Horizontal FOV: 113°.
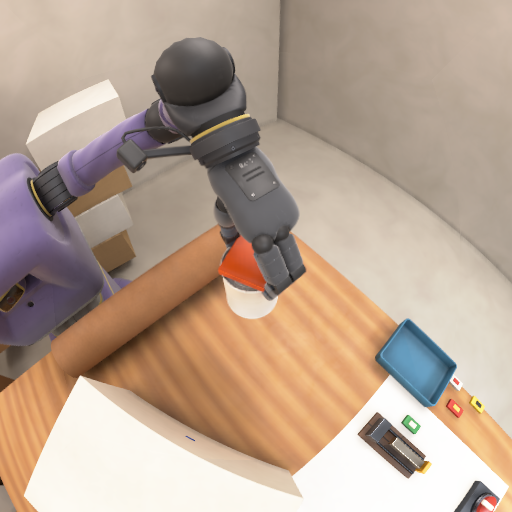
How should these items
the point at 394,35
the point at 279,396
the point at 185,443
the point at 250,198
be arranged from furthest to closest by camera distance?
the point at 394,35
the point at 279,396
the point at 185,443
the point at 250,198

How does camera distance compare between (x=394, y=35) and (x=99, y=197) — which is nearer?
(x=99, y=197)

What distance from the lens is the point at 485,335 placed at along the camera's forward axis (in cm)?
116.5

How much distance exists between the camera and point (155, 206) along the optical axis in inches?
70.49

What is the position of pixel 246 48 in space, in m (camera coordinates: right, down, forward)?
(-0.078, -1.701, 1.661)

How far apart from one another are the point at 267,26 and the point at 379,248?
2.01m

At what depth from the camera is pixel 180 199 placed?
1.82 metres

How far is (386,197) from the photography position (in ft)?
6.00

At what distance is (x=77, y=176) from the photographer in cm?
43.7

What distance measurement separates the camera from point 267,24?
1.58m

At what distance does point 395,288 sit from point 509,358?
1051mm

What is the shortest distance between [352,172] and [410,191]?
51.9 centimetres

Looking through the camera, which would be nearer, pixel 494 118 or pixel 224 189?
pixel 224 189

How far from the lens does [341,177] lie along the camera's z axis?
76.83 inches

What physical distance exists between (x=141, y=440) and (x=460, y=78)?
2083mm

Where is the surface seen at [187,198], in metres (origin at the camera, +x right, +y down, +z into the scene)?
(-0.500, -0.420, 1.825)

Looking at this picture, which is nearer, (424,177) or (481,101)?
(481,101)

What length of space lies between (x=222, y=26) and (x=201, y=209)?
143.6cm

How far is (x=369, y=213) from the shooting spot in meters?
1.73

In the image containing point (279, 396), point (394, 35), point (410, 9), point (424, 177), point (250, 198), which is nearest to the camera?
point (250, 198)

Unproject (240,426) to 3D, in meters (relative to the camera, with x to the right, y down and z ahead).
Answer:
(-0.030, 0.324, 0.422)

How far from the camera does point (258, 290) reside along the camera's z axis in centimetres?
26.8

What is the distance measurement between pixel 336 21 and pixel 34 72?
2.07m
